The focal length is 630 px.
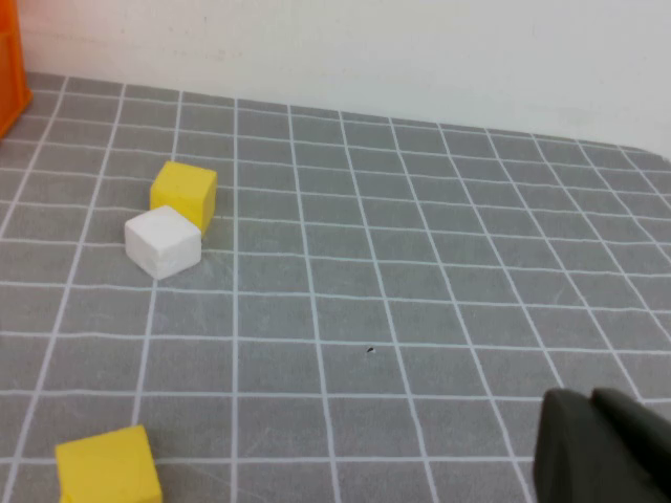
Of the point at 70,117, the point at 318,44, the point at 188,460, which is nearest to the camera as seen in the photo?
the point at 188,460

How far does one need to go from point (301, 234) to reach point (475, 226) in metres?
0.146

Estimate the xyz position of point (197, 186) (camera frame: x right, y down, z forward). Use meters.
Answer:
(-0.091, -0.053, 0.427)

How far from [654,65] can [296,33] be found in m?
0.347

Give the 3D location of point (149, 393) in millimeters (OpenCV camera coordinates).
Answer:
(-97, 67, 336)

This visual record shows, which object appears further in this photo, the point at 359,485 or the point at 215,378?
the point at 215,378

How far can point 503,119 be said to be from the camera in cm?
64.4

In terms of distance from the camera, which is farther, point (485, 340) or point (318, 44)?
point (318, 44)

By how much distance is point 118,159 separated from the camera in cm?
49.6

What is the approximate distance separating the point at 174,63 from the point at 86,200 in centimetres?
19.5

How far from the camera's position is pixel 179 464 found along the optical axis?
1.011 ft

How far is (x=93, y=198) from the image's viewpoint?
1.487 ft

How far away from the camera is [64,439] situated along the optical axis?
1.008ft

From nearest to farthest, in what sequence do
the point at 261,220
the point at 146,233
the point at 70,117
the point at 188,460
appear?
the point at 188,460
the point at 146,233
the point at 261,220
the point at 70,117

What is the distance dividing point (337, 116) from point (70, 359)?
36.3cm

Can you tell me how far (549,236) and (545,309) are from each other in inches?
3.79

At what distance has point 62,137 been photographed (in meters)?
0.505

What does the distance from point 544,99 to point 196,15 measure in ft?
1.118

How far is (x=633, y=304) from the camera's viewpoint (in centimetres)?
47.2

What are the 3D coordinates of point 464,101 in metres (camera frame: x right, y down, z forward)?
(0.129, -0.162, 0.628)

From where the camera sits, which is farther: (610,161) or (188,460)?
(610,161)

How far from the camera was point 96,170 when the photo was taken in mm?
480

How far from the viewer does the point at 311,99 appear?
0.615 metres
